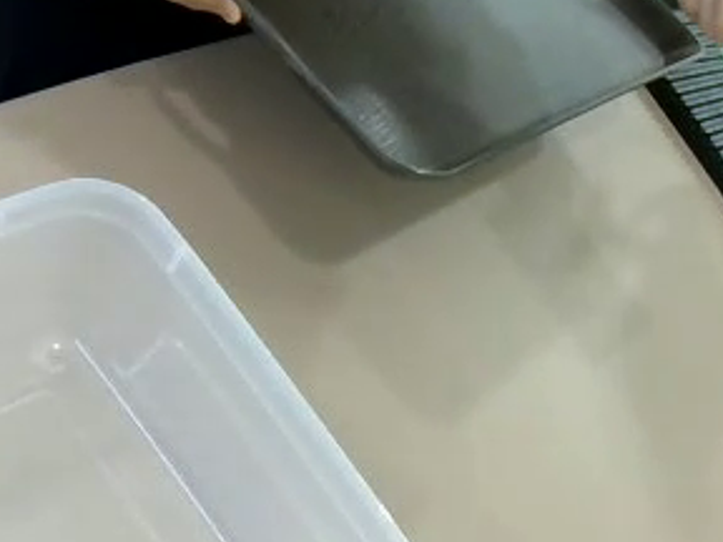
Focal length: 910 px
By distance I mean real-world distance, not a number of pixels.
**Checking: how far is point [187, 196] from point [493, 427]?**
28.1cm

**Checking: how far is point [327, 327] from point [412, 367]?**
7.4cm

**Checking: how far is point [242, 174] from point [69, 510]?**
29.3cm

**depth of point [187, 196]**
60.5cm

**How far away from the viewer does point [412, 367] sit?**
65.3cm

